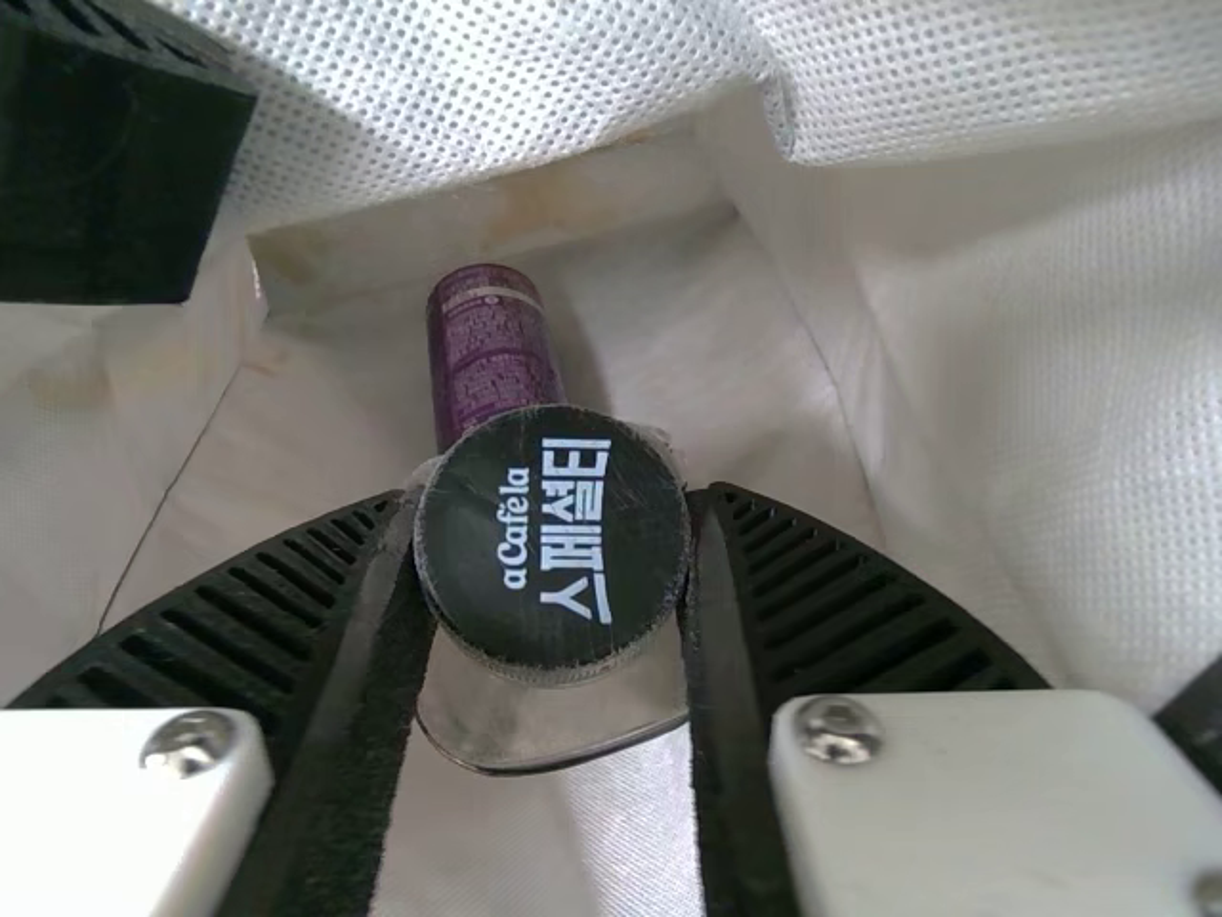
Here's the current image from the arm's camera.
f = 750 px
Could you tell me whether the black cap would fit into a gap 7 centimetres wide? True or false?
true
Give the depth of the black cap relative to the camera. A rough figure will do. Answer in a sentence.
The depth of the black cap is 10 centimetres.
